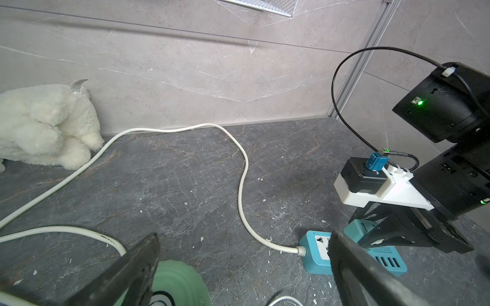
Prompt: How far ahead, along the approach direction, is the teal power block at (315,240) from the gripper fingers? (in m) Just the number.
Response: 0.120

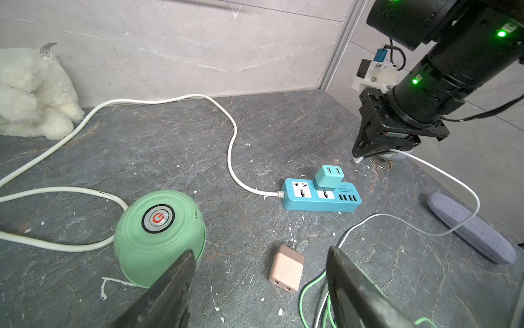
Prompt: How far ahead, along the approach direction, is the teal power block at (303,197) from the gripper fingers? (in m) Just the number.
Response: 0.215

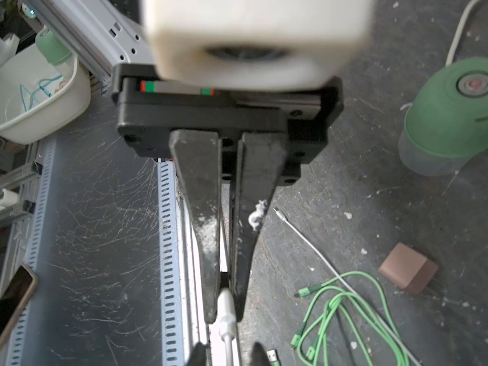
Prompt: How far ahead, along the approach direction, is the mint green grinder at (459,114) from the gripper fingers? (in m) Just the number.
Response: 0.192

